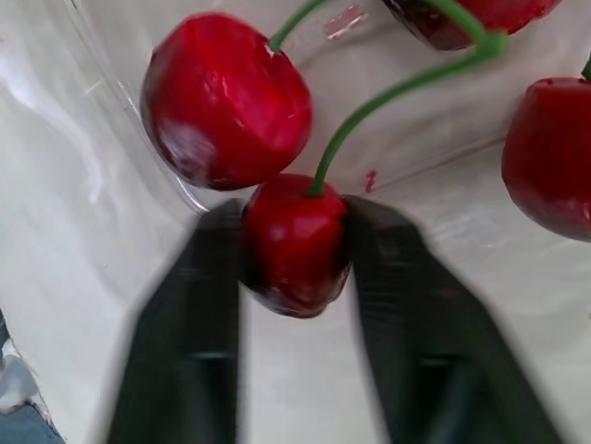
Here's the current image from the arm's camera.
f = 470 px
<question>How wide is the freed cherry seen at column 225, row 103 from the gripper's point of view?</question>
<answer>1.1 inches.</answer>
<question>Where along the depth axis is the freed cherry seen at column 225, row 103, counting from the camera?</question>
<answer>2.9 inches.</answer>
